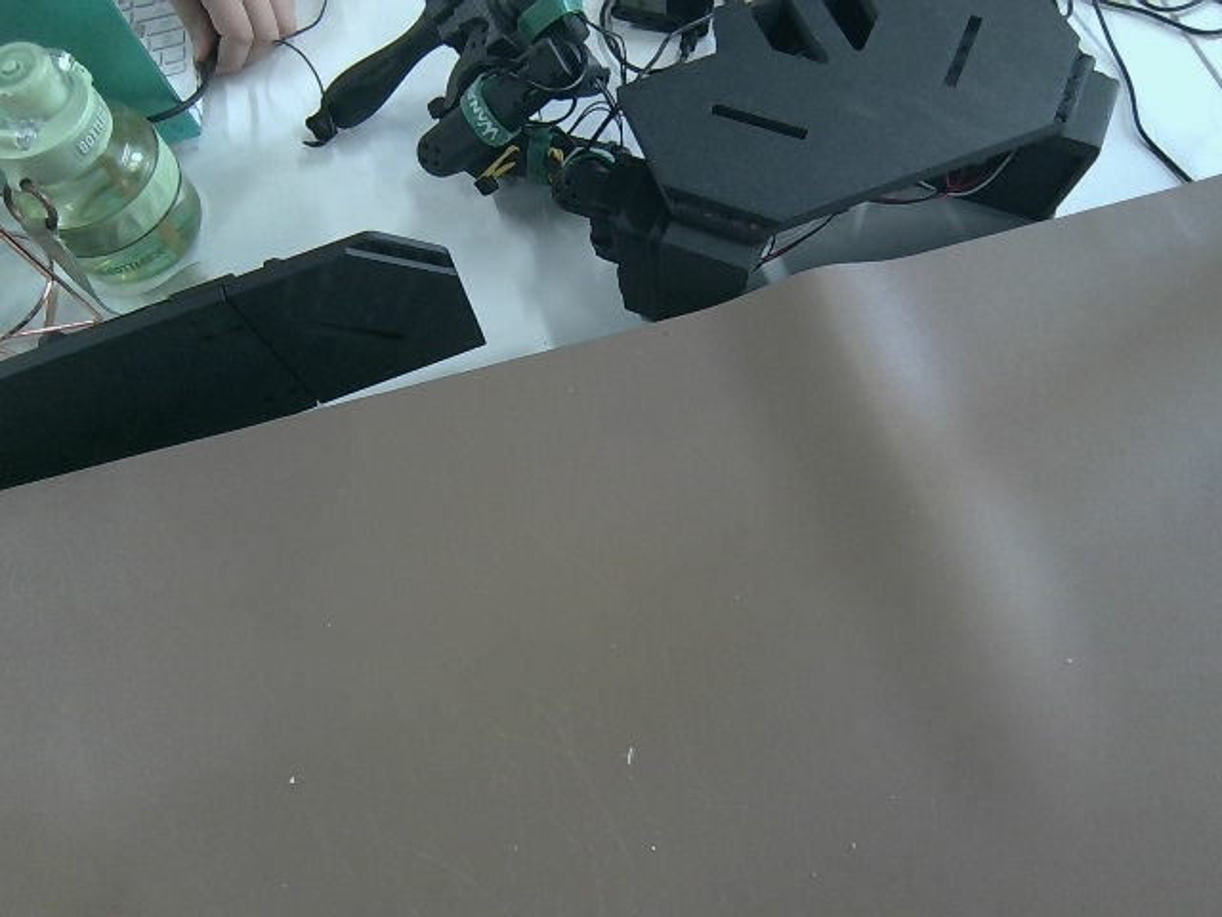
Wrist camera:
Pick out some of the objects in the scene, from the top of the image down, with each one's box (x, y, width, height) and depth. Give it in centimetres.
1. green laptop: [0, 0, 200, 143]; 58.8 cm
2. black plastic panel: [619, 0, 471, 239]; 47.3 cm
3. translucent green bottle: [0, 42, 200, 250]; 55.2 cm
4. black plastic panel: [0, 233, 483, 256]; 46.5 cm

